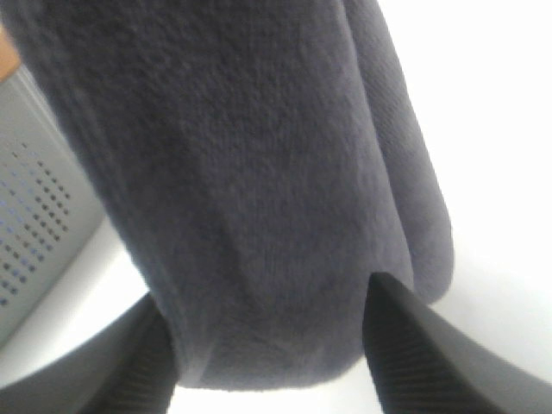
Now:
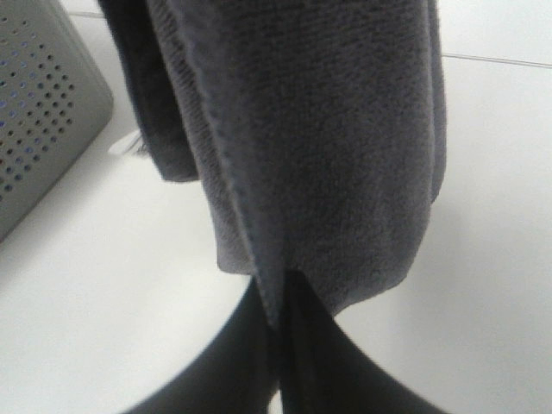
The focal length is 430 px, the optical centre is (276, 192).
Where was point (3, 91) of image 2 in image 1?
[2, 210]
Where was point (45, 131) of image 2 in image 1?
[41, 241]
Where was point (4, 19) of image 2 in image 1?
[7, 146]
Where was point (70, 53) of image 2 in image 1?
[67, 166]
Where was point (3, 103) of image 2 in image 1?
[2, 220]
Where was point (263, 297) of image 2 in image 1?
on the gripper
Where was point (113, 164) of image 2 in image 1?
[107, 265]
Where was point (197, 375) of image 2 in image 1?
on the gripper
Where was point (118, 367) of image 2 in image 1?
out of view
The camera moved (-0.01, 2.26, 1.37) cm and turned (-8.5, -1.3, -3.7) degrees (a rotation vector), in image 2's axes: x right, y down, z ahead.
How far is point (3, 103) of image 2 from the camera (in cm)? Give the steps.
In image 1: (2, 220)
Lens distortion: small
Without the rotation = (2, 220) rotated by (8.5, 1.3, 3.7) degrees = (15, 139)
Disparity in y = 139 - 103 = 36 px
Pixels from centre = 139 - 192 = -53 px
Depth = (focal length * move down - pixels from centre * move ahead) / disparity = (430 * 2.26 - (-53) * 1.37) / 36 = (971.8 - (-72.61)) / 36 = 1044.41 / 36 = 29.0 cm
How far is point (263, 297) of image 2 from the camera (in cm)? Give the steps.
In image 1: it moves with the camera, so can't triangulate
Depth by eye ~ 9.9 cm
